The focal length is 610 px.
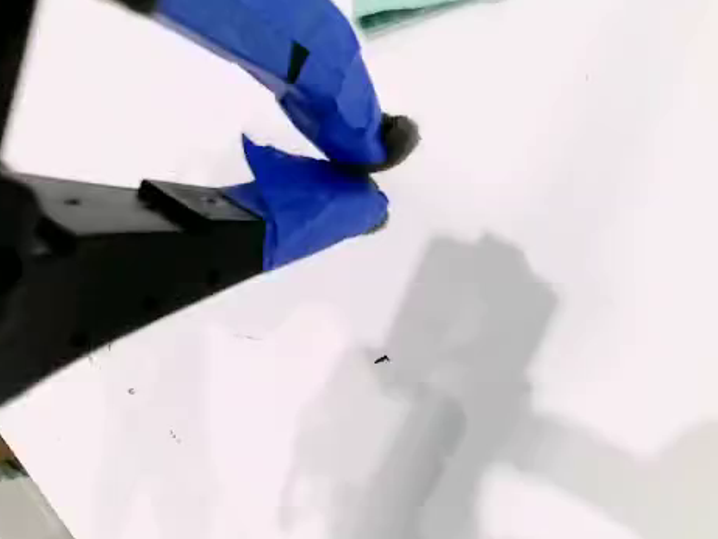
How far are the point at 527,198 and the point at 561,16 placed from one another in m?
0.05

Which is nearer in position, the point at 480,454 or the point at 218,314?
the point at 480,454

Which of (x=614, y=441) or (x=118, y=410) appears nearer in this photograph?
(x=614, y=441)

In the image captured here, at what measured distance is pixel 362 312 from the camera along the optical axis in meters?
0.18

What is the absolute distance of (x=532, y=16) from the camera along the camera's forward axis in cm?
14.9

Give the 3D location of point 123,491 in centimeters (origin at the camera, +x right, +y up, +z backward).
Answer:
(-8.9, -8.4, -24.2)

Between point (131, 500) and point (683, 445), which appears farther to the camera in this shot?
point (131, 500)

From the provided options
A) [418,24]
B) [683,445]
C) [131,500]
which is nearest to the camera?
[683,445]

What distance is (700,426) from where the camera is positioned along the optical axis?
0.389 feet

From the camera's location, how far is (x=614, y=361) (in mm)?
129

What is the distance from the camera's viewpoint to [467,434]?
15.1 cm

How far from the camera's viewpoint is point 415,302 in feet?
0.54

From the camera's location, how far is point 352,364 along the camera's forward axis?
0.18 metres

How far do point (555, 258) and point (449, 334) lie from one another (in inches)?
1.33

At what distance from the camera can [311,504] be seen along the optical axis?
182 millimetres

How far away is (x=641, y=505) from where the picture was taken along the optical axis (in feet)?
0.41

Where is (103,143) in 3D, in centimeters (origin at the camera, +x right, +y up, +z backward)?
(-10.8, 5.4, -26.6)

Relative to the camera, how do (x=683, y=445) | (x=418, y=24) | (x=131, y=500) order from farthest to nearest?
(x=131, y=500)
(x=418, y=24)
(x=683, y=445)

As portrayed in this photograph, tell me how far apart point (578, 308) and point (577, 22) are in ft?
0.23

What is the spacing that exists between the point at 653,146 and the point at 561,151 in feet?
0.07

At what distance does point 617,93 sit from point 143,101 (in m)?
0.18

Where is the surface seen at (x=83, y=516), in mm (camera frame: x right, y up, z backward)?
(-110, -98, -256)

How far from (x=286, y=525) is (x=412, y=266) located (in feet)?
0.29
